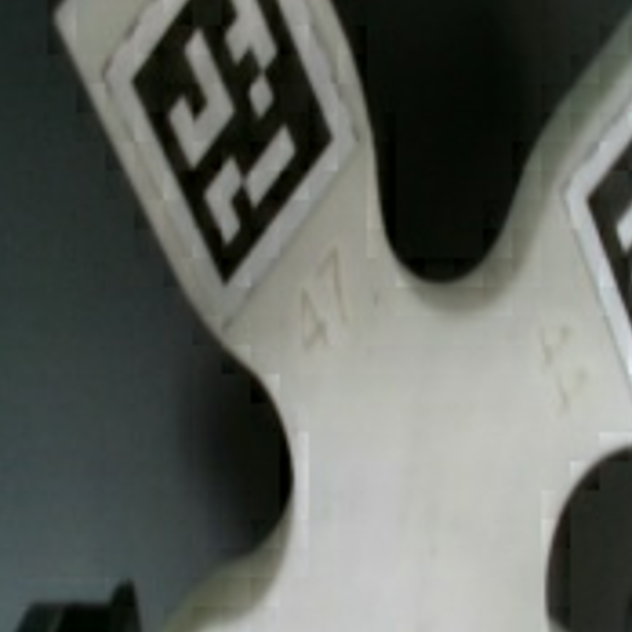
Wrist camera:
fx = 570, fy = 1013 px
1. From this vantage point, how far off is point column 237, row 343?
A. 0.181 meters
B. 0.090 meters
B
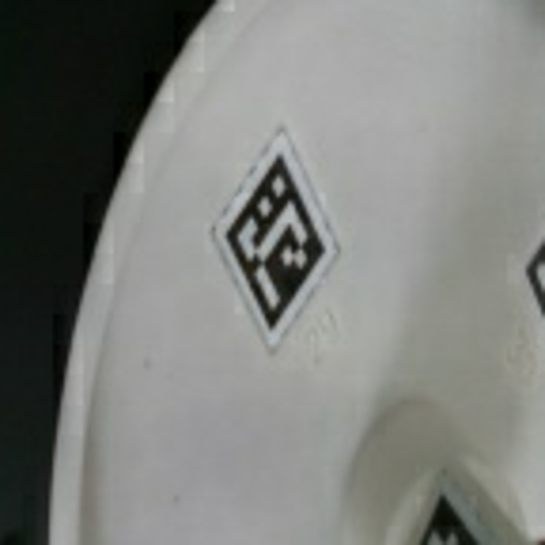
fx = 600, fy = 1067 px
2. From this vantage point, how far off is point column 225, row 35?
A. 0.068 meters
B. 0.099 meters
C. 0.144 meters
C
